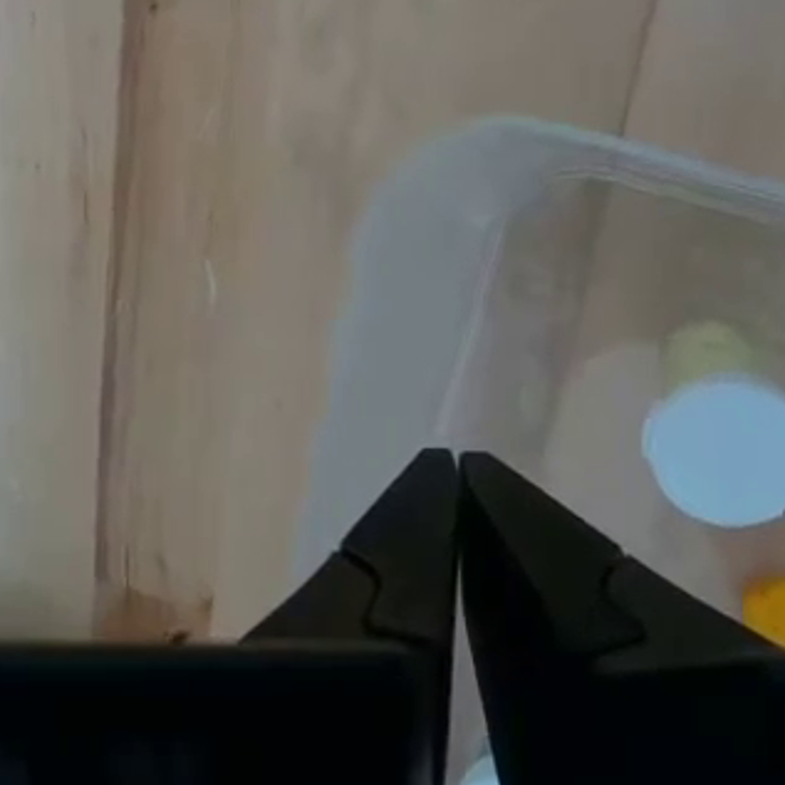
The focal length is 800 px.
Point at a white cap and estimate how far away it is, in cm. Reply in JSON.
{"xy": [724, 437], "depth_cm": 13.9}
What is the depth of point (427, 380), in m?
0.224
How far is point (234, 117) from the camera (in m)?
0.220
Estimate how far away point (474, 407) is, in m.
0.222
